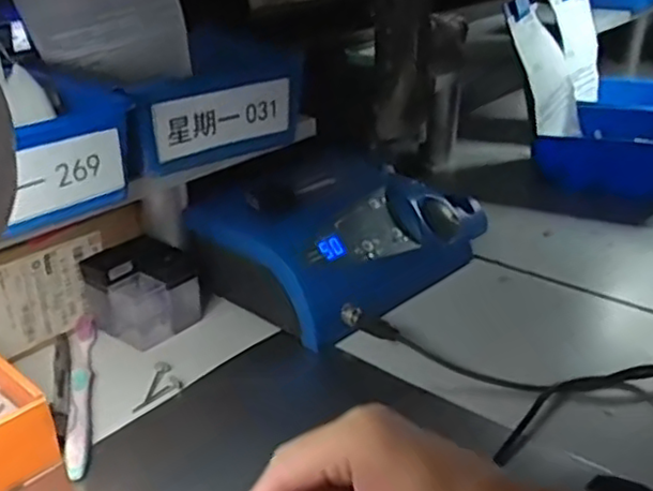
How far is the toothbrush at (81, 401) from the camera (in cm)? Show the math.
Edge pixels: (82, 320), (76, 482)
Real size across the line of sight ≈ 11.7 cm
Size in pixels = √((82 - 76)² + (482 - 320)²) = 162 px
Focal length ≈ 710 px
Depth = focal length · real size / size in pixels = 710 · 11.7 / 162 = 51.3 cm
